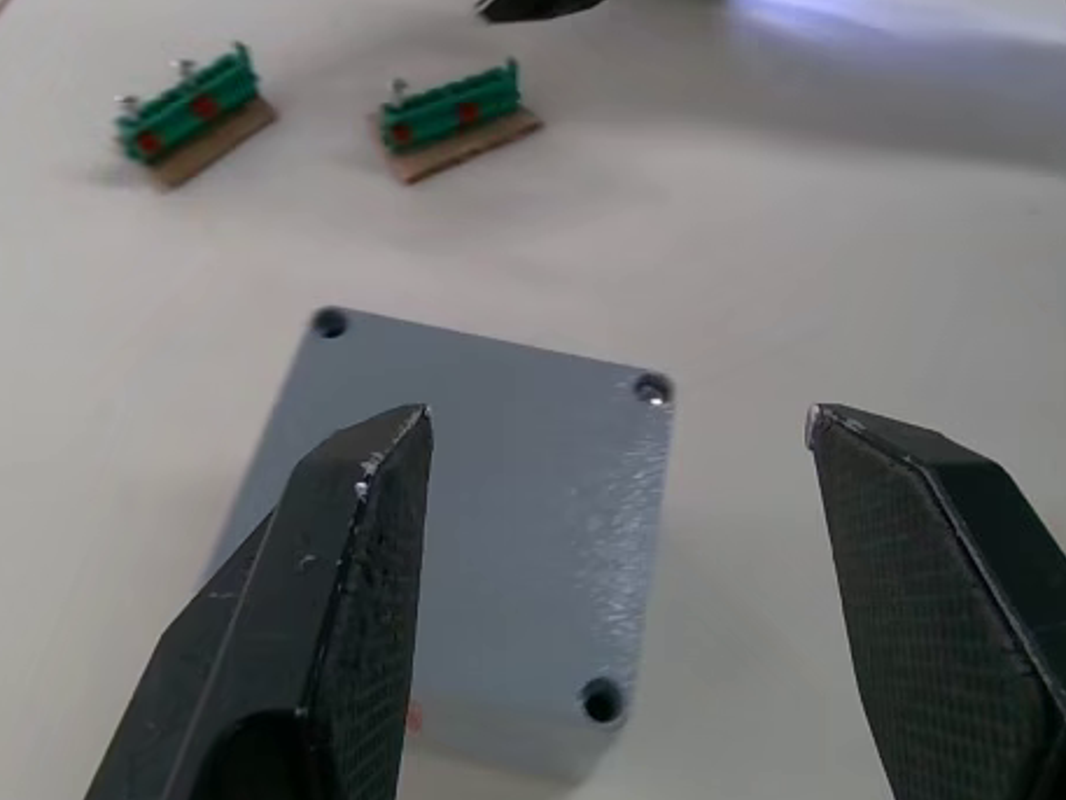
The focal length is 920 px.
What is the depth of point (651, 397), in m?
0.184
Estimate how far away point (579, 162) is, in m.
0.297
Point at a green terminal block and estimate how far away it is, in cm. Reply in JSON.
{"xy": [418, 120], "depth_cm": 28.2}
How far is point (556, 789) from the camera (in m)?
0.189
